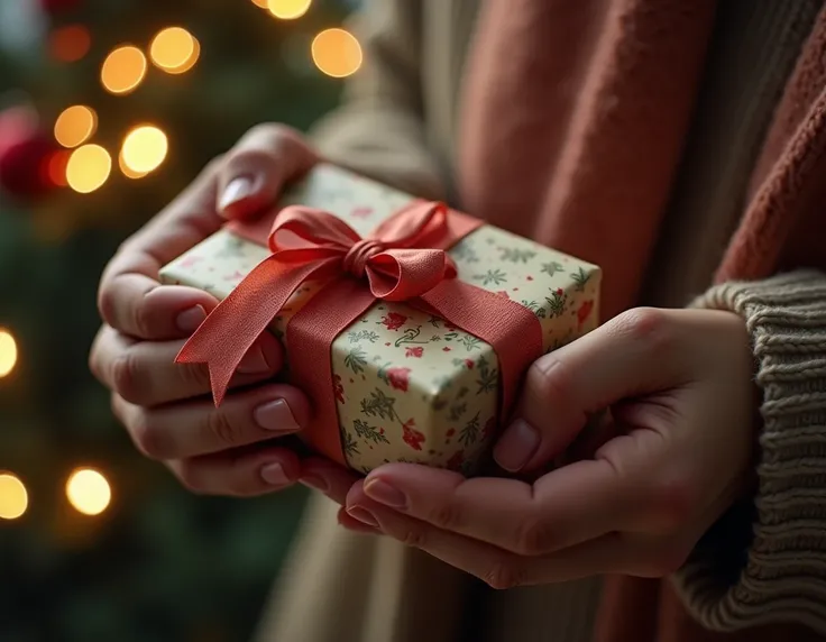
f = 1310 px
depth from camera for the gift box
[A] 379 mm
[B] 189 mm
[A] 379 mm
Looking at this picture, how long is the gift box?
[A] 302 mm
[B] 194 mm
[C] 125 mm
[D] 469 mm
[C] 125 mm
